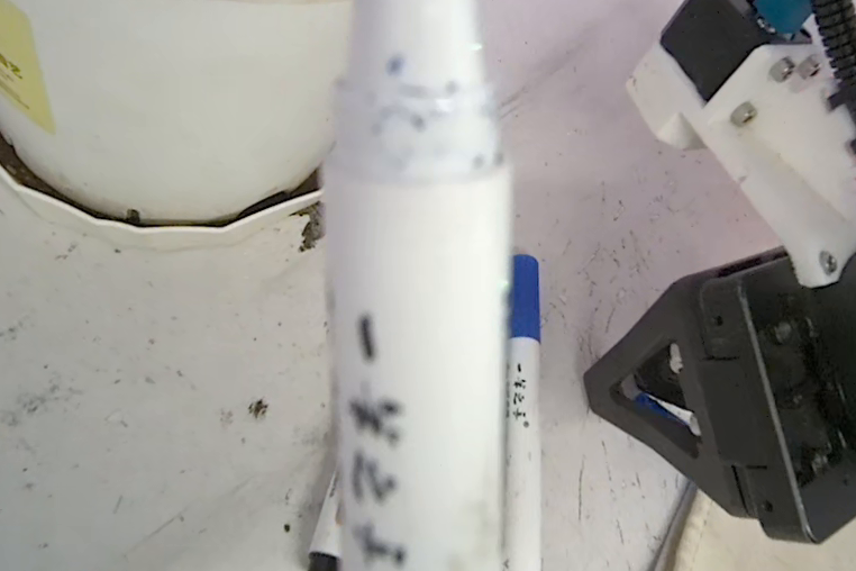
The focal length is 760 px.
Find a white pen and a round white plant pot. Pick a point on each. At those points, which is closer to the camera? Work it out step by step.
White pen: pixel (418, 180), depth ~ 5.0 cm
Round white plant pot: pixel (155, 35), depth ~ 17.6 cm
Comparison: 5.0 < 17.6
Answer: white pen
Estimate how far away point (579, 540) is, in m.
0.267
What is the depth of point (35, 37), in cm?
18.7
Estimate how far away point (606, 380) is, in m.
0.276
